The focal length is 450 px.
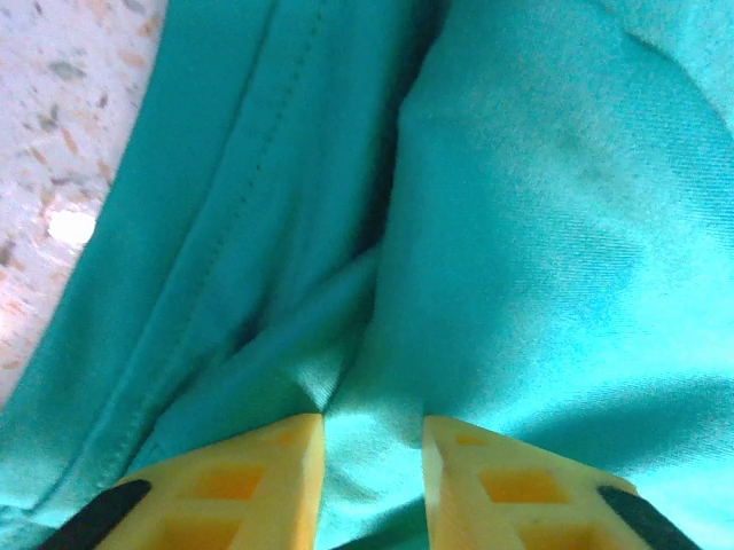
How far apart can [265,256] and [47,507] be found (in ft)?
0.230

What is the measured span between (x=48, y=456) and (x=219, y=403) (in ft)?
0.130

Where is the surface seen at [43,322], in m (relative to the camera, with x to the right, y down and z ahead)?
(-0.057, 0.008, 0.077)

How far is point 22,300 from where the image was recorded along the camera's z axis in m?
0.075

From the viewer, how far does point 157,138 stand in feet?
0.218

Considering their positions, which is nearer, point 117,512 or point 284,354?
point 117,512

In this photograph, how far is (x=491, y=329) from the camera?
0.257ft

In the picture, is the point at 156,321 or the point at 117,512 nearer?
the point at 117,512

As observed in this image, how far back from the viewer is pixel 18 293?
7.4 cm

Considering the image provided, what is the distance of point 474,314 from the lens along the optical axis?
0.077m

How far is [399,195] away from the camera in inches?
2.80

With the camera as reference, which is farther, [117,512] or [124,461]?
[124,461]

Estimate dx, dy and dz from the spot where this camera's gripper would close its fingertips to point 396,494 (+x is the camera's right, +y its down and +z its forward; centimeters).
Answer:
(0.5, 1.6, 0.8)

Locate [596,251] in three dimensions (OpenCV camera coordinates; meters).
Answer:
(0.040, -0.004, 0.077)

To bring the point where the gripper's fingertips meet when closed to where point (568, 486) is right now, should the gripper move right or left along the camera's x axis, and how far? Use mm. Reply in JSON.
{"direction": "right", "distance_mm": 27}

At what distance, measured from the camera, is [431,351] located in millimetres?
79

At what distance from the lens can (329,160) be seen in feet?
0.236

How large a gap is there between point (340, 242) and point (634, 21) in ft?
0.183

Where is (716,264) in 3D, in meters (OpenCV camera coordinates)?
(0.065, -0.002, 0.082)

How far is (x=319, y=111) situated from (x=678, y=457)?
0.111 metres

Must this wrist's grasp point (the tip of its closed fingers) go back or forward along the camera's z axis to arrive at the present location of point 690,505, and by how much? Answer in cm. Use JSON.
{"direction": "forward", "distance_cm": 2.2}

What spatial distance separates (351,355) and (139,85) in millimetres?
55

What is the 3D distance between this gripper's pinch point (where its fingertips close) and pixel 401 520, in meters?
0.033

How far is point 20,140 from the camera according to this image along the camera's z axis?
63 mm

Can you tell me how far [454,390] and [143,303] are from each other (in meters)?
0.059
